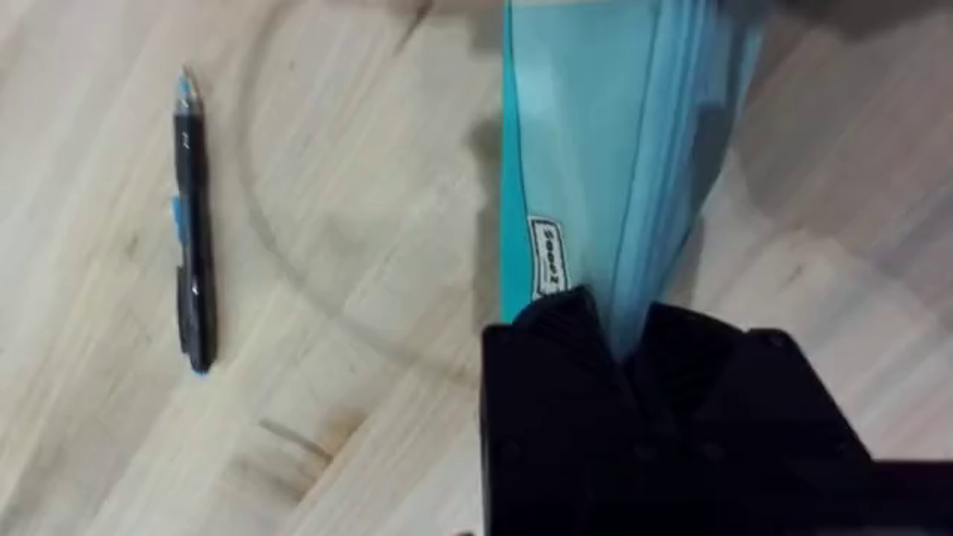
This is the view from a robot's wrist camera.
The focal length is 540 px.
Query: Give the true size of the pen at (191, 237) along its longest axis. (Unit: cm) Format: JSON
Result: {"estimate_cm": 14.6}
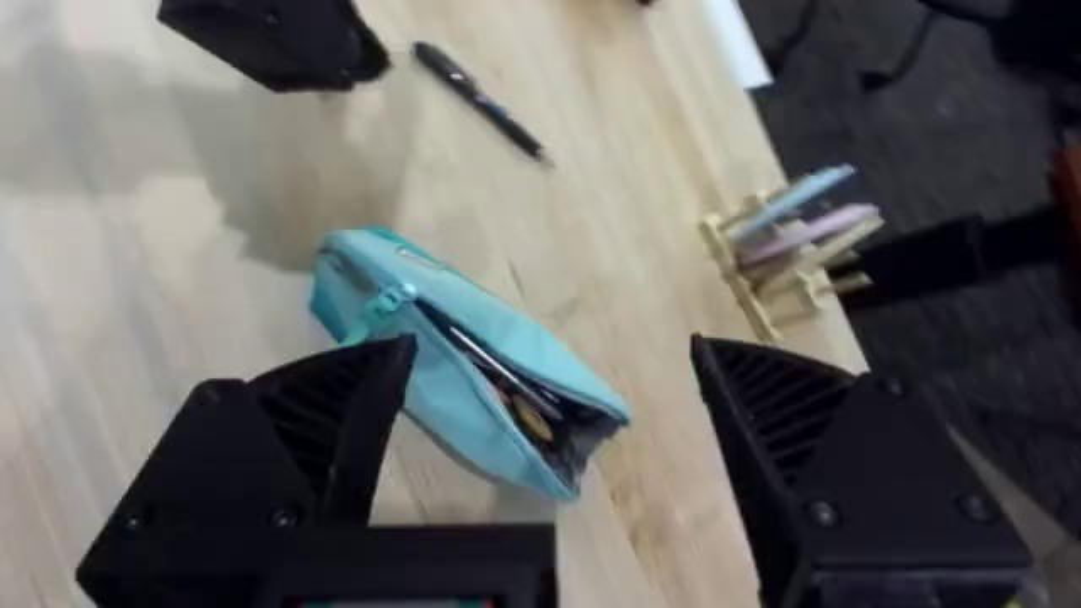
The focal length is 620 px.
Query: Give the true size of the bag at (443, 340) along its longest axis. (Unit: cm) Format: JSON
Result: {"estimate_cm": 22.4}
